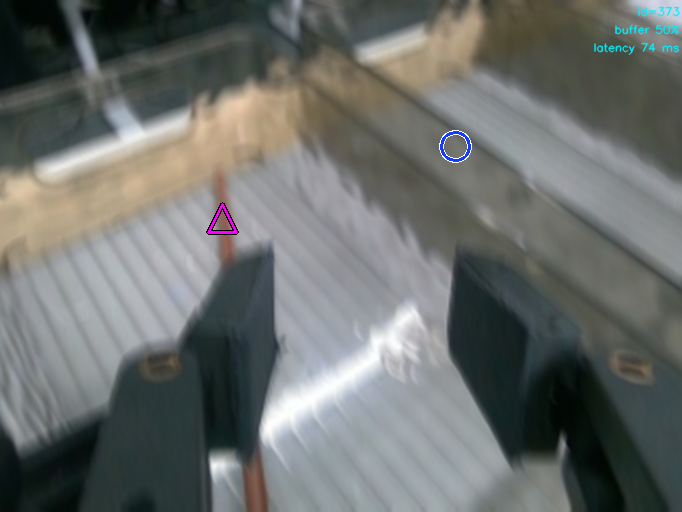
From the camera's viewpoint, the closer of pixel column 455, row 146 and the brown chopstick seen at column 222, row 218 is pixel column 455, row 146.
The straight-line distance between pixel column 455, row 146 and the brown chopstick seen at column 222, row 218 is 12.8 cm.
